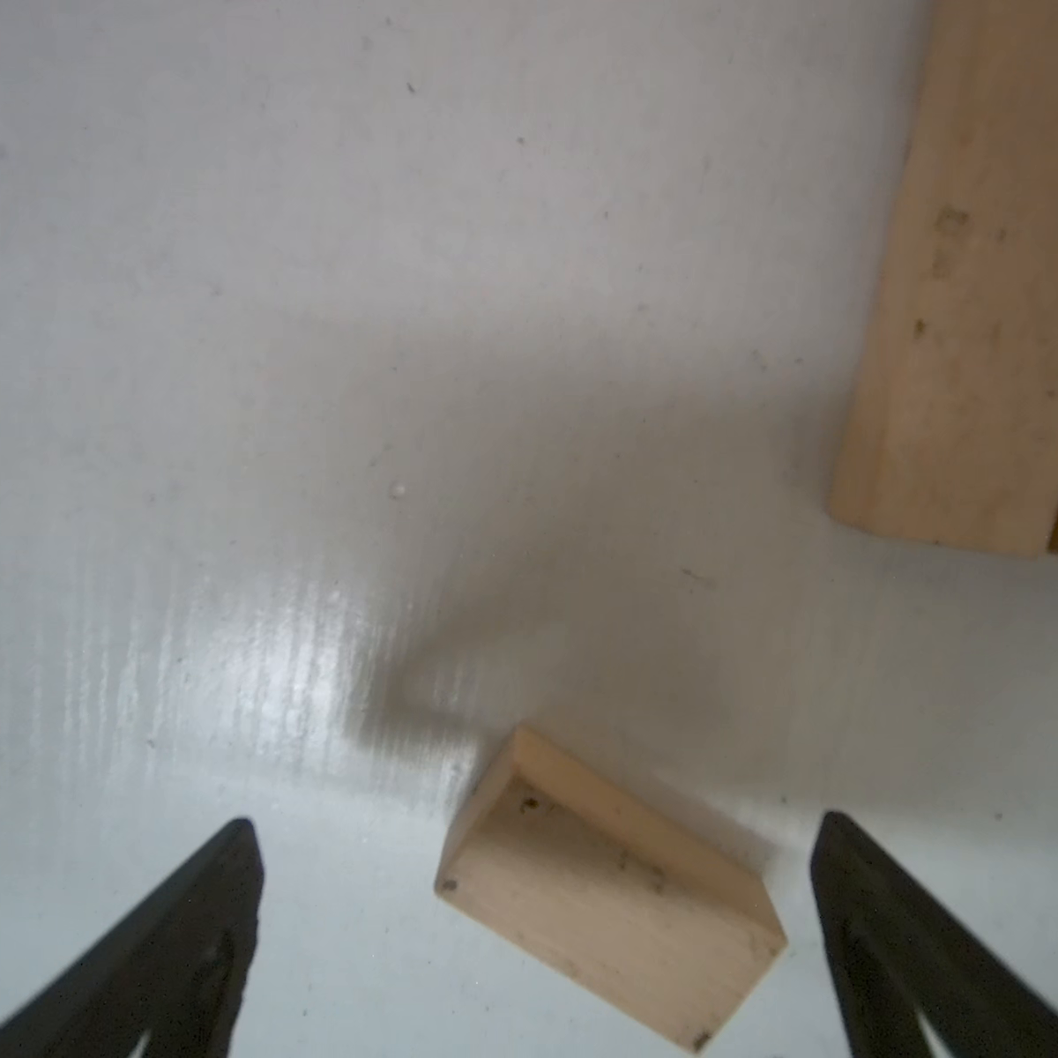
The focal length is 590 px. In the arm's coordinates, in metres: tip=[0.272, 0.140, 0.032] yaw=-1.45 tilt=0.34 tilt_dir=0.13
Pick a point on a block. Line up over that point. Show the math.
Block: pixel (564, 865)
Where the gripper would land: (520, 810)
Offset right in the picture: about 0.009 m
Offset up in the picture: about -0.011 m
Picture right, in the arm's axes = (cos(yaw), sin(yaw)) = (cos(-1.45), sin(-1.45)) = (0.121, -0.993)
Picture up, in the arm's axes = (-sin(yaw), cos(yaw)) = (0.993, 0.121)
Move = offset right * picture right + offset up * picture up = 0.009 * (0.121, -0.993) + (-0.011) * (0.993, 0.121) = (-0.010, -0.010) m
Goal = tip + move = (0.272, 0.140) + (-0.010, -0.010) = (0.262, 0.130) m
Distance to move = sqrt((-0.010)^2 + (-0.010)^2) = 0.014 m
Already lined up (within 0.02 m)? 0.014 < 0.02, so yes
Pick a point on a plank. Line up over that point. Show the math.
Plank: pixel (1046, 78)
Where the gripper would land: (520, 810)
Offset right in the picture: about 0.076 m
Offset up in the picture: about 0.113 m
Picture right, in the arm's axes = (cos(yaw), sin(yaw)) = (cos(-1.45), sin(-1.45)) = (0.121, -0.993)
Picture up, in the arm's axes = (-sin(yaw), cos(yaw)) = (0.993, 0.121)
Move = offset right * picture right + offset up * picture up = 0.076 * (0.121, -0.993) + 0.113 * (0.993, 0.121) = (0.121, -0.062) m
Goal = tip + move = (0.272, 0.140) + (0.121, -0.062) = (0.393, 0.078) m
Distance to move = sqrt(0.121^2 + (-0.062)^2) = 0.136 m
Already lined up (within 0.02 m)? 0.136 >= 0.02, so no
